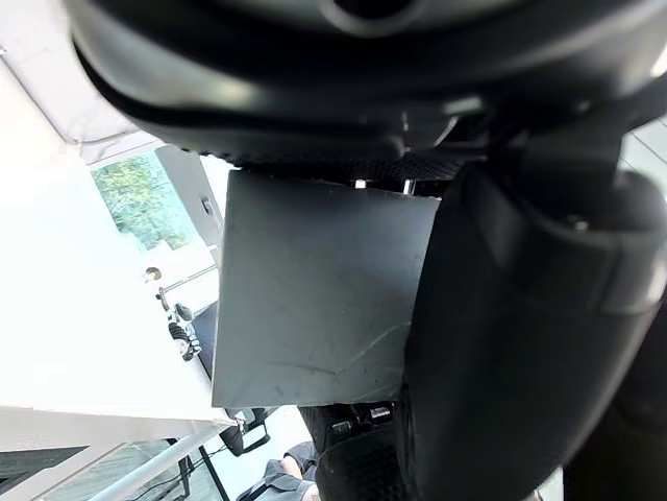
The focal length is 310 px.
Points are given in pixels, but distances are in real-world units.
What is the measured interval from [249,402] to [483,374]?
62 mm

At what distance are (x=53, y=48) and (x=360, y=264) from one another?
69.0cm

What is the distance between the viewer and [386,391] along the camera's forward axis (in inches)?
3.52

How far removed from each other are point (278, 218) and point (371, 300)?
0.033 metres

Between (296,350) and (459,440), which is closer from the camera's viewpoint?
(459,440)

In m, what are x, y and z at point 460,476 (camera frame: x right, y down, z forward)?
(0.023, 0.043, 0.064)

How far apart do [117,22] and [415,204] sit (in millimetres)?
67

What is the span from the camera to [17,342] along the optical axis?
0.198 m

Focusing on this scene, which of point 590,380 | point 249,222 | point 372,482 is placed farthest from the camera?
point 372,482

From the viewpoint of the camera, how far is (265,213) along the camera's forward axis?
76 millimetres

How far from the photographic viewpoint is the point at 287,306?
0.081 meters

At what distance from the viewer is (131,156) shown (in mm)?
678

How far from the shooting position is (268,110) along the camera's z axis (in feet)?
0.151

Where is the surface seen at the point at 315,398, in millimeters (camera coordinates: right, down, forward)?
(-10, 37, 86)

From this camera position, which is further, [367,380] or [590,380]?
[367,380]

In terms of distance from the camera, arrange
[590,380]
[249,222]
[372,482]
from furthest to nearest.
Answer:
[372,482]
[249,222]
[590,380]

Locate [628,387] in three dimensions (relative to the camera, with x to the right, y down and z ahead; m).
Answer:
(0.048, 0.021, 0.053)

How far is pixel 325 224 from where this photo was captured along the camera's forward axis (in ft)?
0.262

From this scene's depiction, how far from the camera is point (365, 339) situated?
8.6cm

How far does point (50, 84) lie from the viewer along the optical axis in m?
0.494

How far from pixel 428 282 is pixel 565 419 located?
0.103 feet

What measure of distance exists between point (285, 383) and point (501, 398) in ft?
0.181
